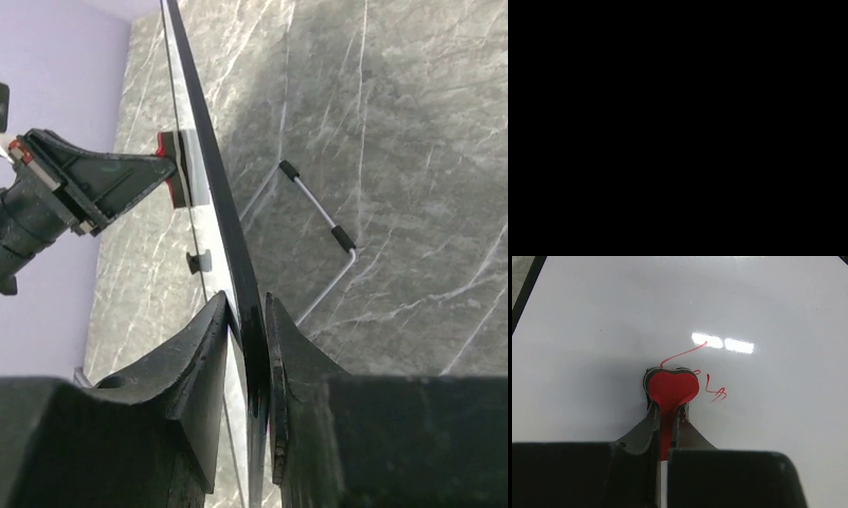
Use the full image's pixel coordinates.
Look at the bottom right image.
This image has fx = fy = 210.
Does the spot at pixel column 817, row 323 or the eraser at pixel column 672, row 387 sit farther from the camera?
the spot at pixel column 817, row 323
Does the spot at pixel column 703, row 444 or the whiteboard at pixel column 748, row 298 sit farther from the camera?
the whiteboard at pixel column 748, row 298
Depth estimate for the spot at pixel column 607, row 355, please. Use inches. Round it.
7 inches
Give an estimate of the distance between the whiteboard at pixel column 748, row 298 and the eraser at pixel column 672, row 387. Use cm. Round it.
9 centimeters
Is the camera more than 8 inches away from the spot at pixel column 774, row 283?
nope
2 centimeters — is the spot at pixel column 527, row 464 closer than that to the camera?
nope
